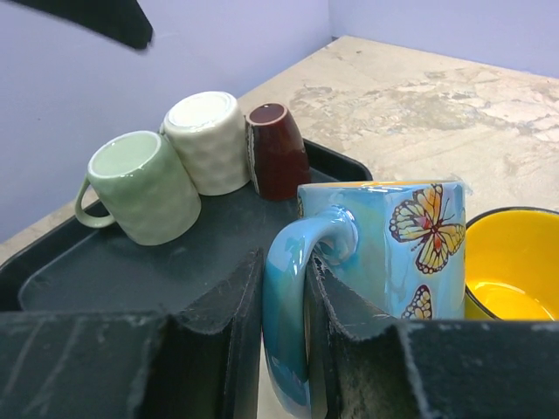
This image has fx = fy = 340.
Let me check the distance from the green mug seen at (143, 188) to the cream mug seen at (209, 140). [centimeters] 7.9 centimeters.
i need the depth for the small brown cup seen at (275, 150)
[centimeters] 33.1 centimeters.
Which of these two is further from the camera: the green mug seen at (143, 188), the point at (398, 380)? The green mug seen at (143, 188).
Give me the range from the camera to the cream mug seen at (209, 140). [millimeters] 341 millimeters.
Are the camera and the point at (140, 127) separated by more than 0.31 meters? Yes.
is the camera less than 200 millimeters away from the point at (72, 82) No.
